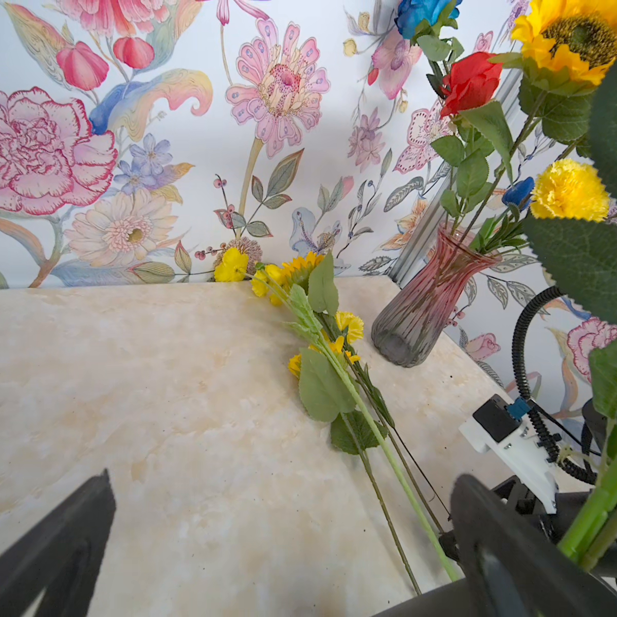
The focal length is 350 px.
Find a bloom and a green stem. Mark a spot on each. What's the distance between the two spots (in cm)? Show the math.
Bloom: pixel (22, 150), depth ~ 36.4 cm
Green stem: pixel (365, 459), depth ~ 39.1 cm
Offset across the image ~ 48.5 cm
Depth offset = 39.1 - 36.4 = 2.7 cm
Distance = sqrt(offset across the image**2 + depth offset**2) = sqrt(48.5**2 + 2.7**2) = 48.6 cm
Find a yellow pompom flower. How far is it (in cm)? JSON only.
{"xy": [570, 194], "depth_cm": 33.0}
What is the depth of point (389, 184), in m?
0.689
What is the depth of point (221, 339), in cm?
48.6
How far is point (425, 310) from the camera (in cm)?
54.2
